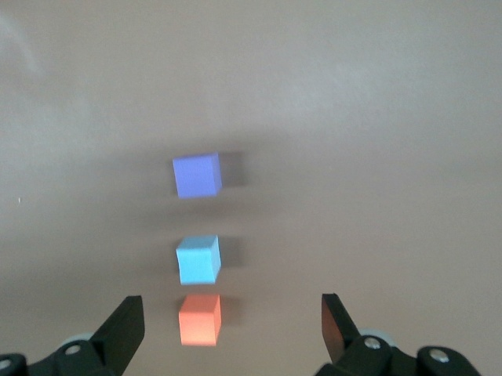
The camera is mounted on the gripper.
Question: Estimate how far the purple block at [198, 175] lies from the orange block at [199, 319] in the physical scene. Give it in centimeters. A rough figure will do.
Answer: Taking depth into account, the orange block at [199, 319] and the purple block at [198, 175] are 26 cm apart.

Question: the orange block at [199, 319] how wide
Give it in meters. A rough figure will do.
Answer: The estimated width of the orange block at [199, 319] is 0.08 m.

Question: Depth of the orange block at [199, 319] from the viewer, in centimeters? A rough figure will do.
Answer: The orange block at [199, 319] lies at roughly 52 cm from the camera.

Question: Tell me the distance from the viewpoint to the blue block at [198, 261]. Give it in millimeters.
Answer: The blue block at [198, 261] appears at a camera distance of 498 mm.

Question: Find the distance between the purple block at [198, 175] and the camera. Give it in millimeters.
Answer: In this image, the depth of the purple block at [198, 175] is roughly 459 mm.

